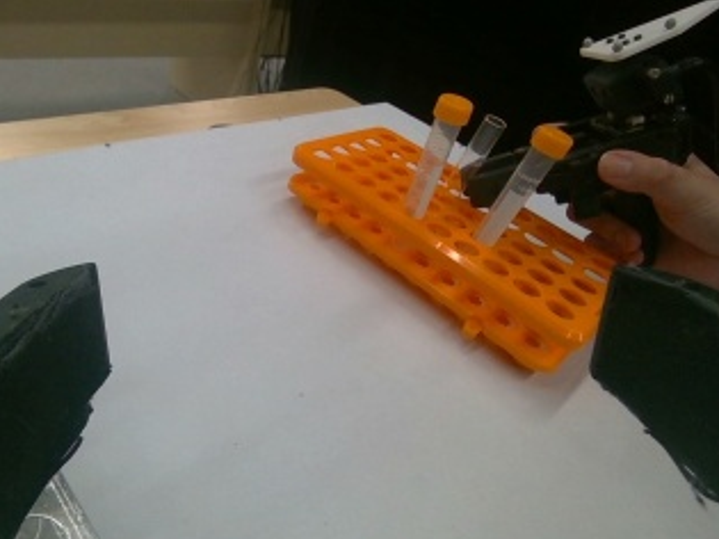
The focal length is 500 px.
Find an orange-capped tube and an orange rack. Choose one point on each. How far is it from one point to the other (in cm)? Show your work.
Orange-capped tube: at (551, 140), depth: about 28.5 cm
Orange rack: at (519, 288), depth: about 31.3 cm
Offset in the image plane: about 8.7 cm
Depth offset = 31.3 - 28.5 = 2.8 cm
Distance = sqrt(offset in the image plane^2 + depth offset^2) = sqrt(8.7^2 + 2.8^2) = 9.1 cm
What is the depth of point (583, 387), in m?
0.32
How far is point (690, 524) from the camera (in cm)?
25.8
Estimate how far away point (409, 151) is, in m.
0.44
